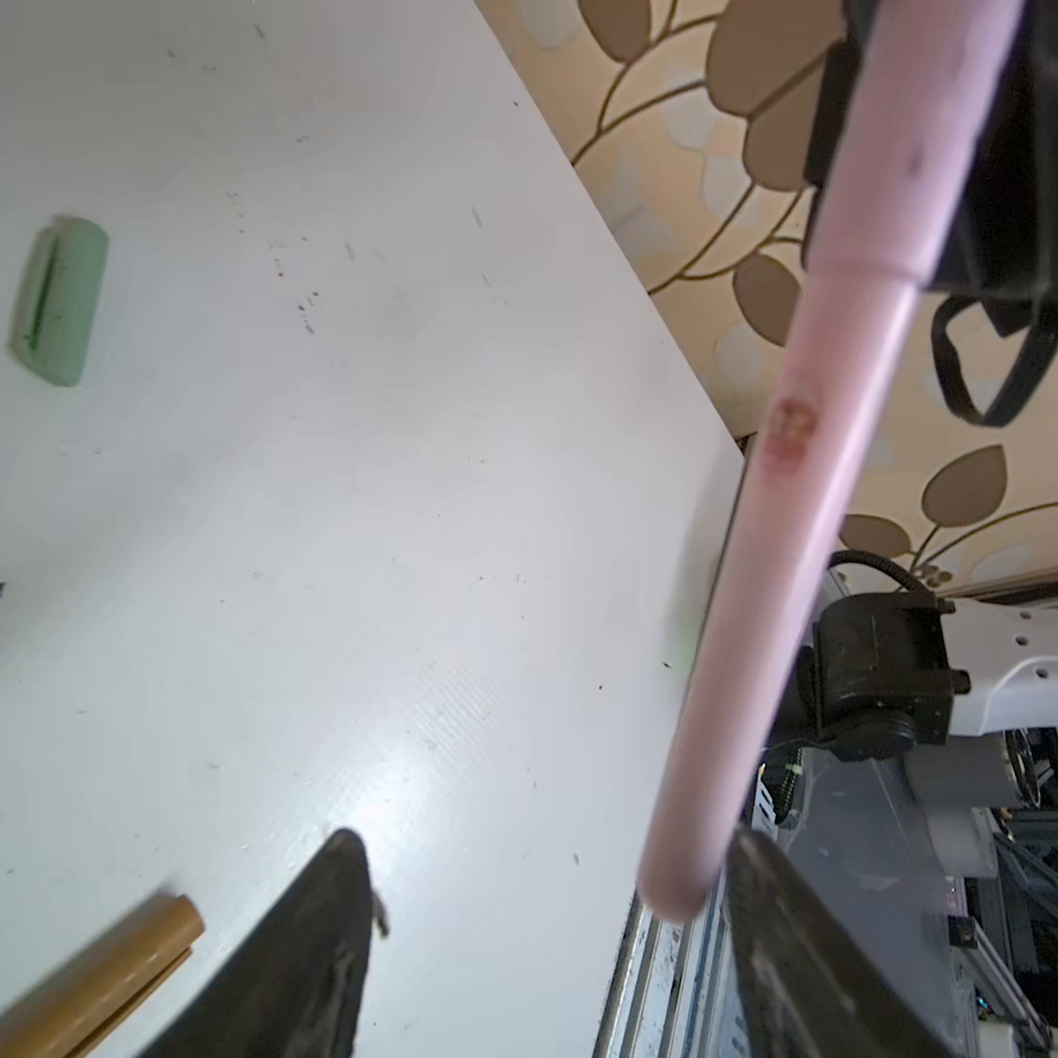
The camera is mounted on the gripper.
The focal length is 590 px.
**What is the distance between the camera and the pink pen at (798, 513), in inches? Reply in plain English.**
From the lens, the pink pen at (798, 513) is about 2.7 in away.

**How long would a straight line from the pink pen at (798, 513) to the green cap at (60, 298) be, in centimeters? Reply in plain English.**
As the crow flies, the pink pen at (798, 513) to the green cap at (60, 298) is 24.3 cm.

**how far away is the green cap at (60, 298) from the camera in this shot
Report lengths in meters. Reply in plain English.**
In this image, the depth of the green cap at (60, 298) is roughly 0.197 m.

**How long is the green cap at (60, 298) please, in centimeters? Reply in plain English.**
The estimate for the length of the green cap at (60, 298) is 5.8 cm.

